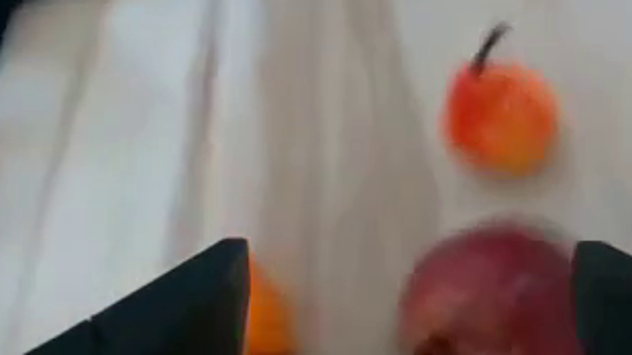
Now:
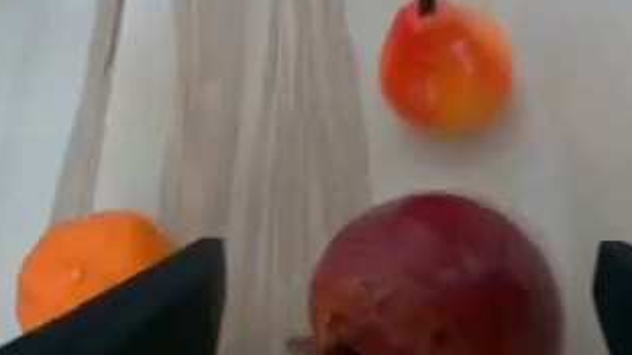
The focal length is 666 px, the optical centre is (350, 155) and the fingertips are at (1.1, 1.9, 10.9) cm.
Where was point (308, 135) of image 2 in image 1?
[383, 184]
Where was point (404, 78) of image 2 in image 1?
[464, 128]
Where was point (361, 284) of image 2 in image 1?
[439, 299]
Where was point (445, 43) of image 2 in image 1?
[498, 97]
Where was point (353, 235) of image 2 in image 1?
[430, 263]
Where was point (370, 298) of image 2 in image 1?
[446, 311]
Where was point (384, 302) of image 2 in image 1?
[458, 314]
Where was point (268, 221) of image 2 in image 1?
[354, 256]
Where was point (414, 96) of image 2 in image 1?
[474, 142]
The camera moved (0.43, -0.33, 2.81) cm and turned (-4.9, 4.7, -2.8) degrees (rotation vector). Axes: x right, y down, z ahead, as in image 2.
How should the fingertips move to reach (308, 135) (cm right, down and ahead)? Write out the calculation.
Same point in image 1: (383, 184)
Lens distortion: small
Without the rotation = (383, 184) rotated by (4.9, -4.7, 2.8) degrees = (328, 127)
Shift in x = 328 - 308 = 20 px
Pixels from centre = 328 - 350 = -22 px
Depth = (focal length · move right - pixels from centre · move ahead) / shift = (666 · 0.43 - (-22) · 2.81) / 20 = (286.38 - (-61.82)) / 20 = 348.2 / 20 = 17.4 cm
Right of the camera = (x - centre x) · depth / focal length = (308 - 350) · 17.4 / 666 = -1.1 cm
Down from the camera = (y - centre y) · depth / focal length = (135 - 155) · 17.4 / 666 = -0.5 cm
Offset = (right, down, depth) - fingertips = (-1.1, -0.5, 17.4) - (1.1, 1.9, 10.9) = (-2.2, -2.4, 6.5) cm
Would closing now pinch that exact spot? no
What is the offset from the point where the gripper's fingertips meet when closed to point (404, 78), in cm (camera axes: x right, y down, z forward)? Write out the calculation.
Same point in image 1: (464, 128)
Lens distortion: small
Without the rotation = (464, 128) rotated by (4.9, -4.7, 2.8) degrees = (412, 75)
Shift in x = 412 - 404 = 8 px, too small to triangulate
Depth ≈ 14.9 cm
Right of the camera = (x - centre x) · depth / focal length = (404 - 350) · 14.9 / 666 = 1.2 cm
Down from the camera = (y - centre y) · depth / focal length = (78 - 155) · 14.9 / 666 = -1.7 cm
Offset = (right, down, depth) - fingertips = (1.2, -1.7, 14.9) - (1.1, 1.9, 10.9) = (0.1, -3.6, 4.0) cm
Would closing now pinch that exact spot? no
